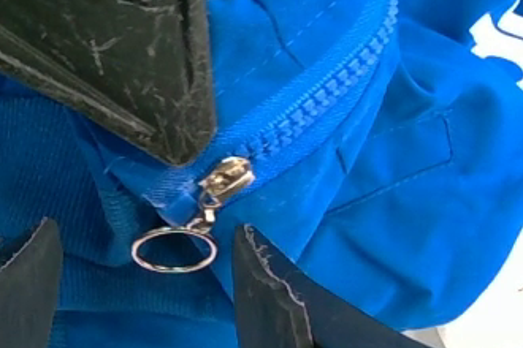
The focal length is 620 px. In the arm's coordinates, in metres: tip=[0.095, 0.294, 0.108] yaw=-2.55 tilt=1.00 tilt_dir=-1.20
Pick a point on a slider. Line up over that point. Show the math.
Slider: at (222, 177)
Going straight down, the gripper lands at: (145, 241)
Gap right in the image: about 0.011 m
Gap up in the image: about 0.014 m
Image right, in the arm's axes = (cos(yaw), sin(yaw)) = (cos(-2.55), sin(-2.55)) = (-0.830, -0.558)
Image up, in the arm's axes = (-sin(yaw), cos(yaw)) = (0.558, -0.830)
Move = gap right * image right + gap up * image up = 0.011 * (-0.830, -0.558) + 0.014 * (0.558, -0.830) = (-0.001, -0.018) m
Goal = tip + move = (0.095, 0.294) + (-0.001, -0.018) = (0.094, 0.276) m
Distance to move = sqrt((-0.001)^2 + (-0.018)^2) = 0.018 m
Lined up to begin with (within 0.02 m)? 0.018 < 0.02, so yes
